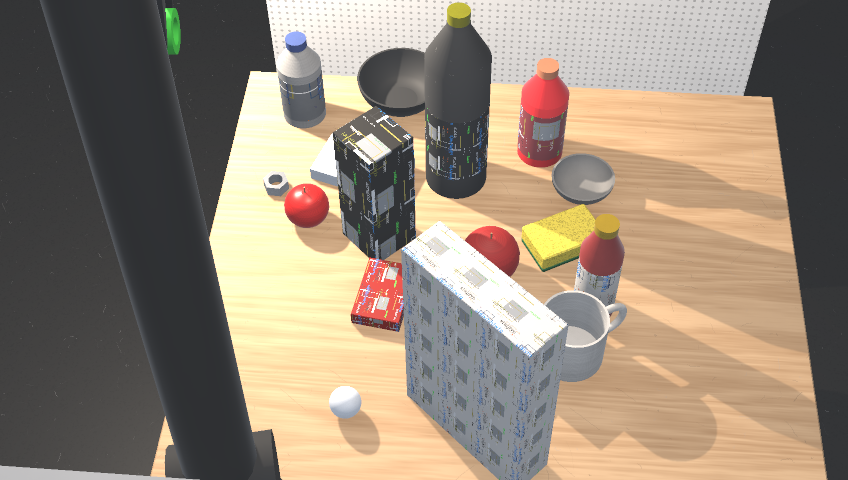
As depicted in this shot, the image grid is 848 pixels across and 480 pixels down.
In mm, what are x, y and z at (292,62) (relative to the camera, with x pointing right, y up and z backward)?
(-188, 254, -1680)

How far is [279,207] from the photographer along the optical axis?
1.67 metres

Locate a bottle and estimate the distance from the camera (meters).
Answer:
[601,260], 1.444 meters

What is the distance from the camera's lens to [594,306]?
4.865ft

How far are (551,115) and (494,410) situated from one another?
0.50 meters

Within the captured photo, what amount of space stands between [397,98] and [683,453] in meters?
0.70

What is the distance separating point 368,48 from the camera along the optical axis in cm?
205.4

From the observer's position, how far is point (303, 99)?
1.72 m

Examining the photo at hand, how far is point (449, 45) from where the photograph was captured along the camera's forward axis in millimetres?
1482

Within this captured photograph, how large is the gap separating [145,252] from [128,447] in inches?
57.20

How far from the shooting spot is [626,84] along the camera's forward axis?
2.07 metres

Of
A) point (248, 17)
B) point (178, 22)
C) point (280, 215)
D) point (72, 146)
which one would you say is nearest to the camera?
point (178, 22)

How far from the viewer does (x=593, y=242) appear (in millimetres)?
1441

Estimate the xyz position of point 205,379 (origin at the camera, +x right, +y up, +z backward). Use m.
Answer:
(-0.205, -0.131, -1.101)

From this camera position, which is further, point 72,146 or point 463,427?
point 72,146

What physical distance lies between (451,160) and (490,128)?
17.1 cm

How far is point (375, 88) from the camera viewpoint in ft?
5.92

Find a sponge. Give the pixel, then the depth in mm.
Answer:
(558, 237), 1596 mm

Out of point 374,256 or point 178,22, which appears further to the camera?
point 374,256
